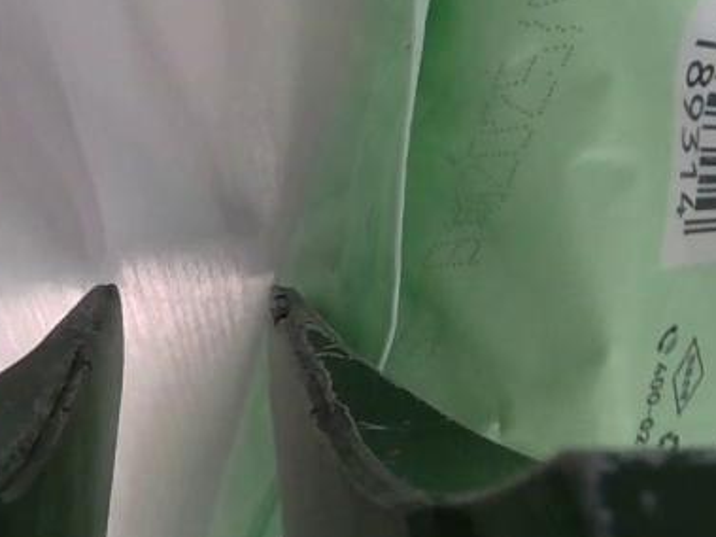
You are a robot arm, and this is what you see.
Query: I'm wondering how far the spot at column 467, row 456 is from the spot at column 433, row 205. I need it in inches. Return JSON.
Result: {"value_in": 3.0}
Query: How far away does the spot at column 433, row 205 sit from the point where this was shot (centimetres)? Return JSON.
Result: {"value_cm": 14.9}
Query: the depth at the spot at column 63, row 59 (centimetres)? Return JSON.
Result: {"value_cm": 12.9}
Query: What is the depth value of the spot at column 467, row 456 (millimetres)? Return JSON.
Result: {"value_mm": 79}
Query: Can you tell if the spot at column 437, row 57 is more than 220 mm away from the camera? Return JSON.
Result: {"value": false}
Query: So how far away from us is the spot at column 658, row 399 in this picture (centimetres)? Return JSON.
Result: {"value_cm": 15.1}
